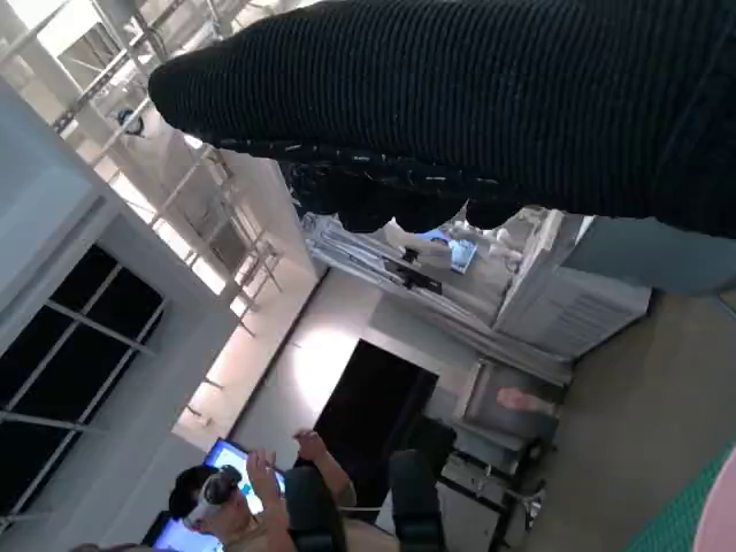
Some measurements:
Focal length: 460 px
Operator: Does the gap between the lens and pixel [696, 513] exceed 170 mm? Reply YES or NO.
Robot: YES
